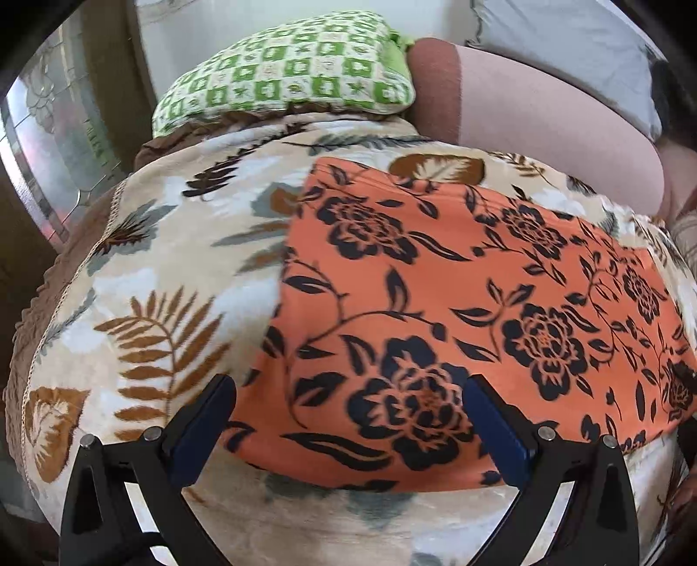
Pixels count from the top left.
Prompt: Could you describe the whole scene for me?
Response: An orange cloth with a dark floral pattern lies spread over a beige blanket printed with brown and grey leaves. Behind it are a green-and-white checked pillow, a pinkish padded backrest or cushion and a grey cushion, with a patterned glass panel at the left. Two dark gripper fingers reach in from the bottom of the view.

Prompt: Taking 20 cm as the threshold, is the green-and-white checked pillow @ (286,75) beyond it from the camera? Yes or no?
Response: Yes

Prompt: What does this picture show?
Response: It shows an orange cloth with dark flowers laid out on a leaf-print blanket, with pillows behind it and black gripper jaws in the foreground.

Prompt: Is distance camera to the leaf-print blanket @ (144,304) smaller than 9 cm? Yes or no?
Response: No

